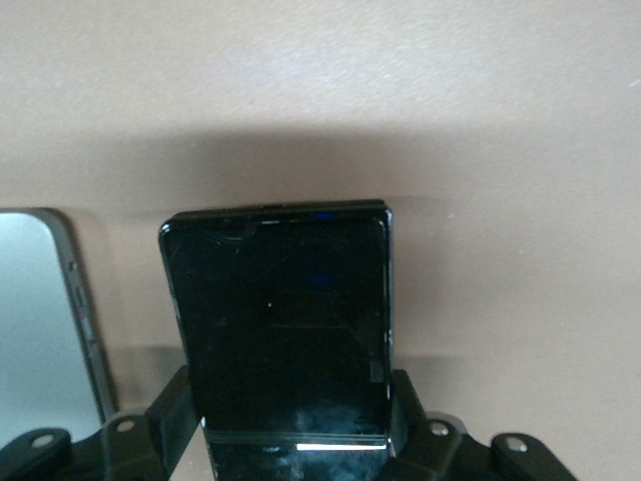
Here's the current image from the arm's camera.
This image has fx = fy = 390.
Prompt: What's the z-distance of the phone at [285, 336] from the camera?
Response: The camera is 12.9 centimetres from the phone at [285, 336].

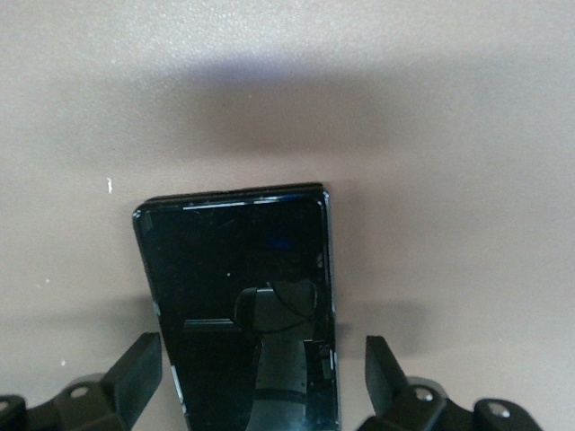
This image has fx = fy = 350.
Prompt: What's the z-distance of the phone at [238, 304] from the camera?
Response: The camera is 13.5 centimetres from the phone at [238, 304].

